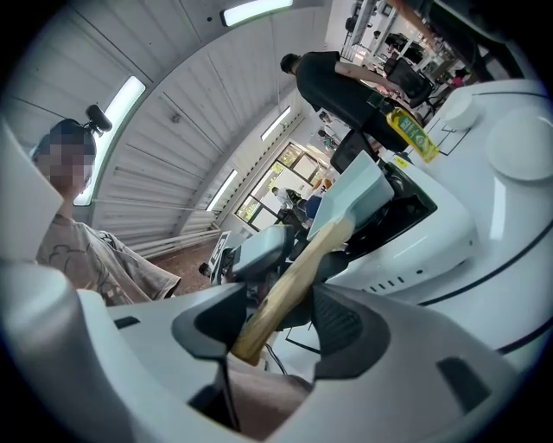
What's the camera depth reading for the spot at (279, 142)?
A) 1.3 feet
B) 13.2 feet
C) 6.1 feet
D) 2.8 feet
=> B
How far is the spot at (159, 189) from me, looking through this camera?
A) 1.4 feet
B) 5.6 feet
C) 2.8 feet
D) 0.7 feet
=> B
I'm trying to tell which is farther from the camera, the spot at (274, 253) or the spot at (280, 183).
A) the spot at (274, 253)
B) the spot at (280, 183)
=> B
